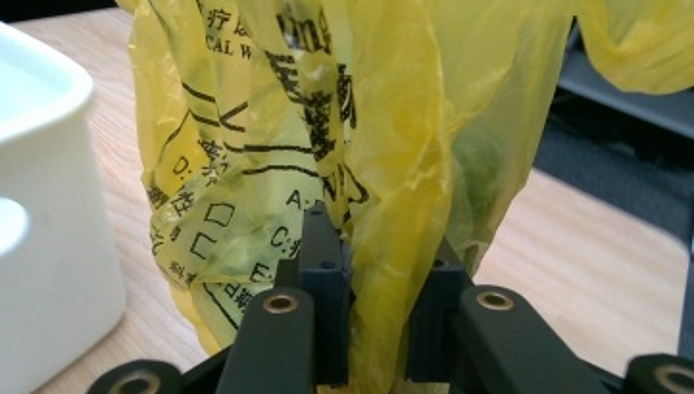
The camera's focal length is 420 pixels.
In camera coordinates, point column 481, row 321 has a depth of 65 mm.
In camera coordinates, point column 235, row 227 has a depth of 123 mm.
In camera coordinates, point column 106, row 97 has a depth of 445 mm.
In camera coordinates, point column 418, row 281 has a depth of 78 mm.
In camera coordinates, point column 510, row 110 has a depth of 92 mm.
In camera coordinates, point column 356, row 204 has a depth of 79 mm.
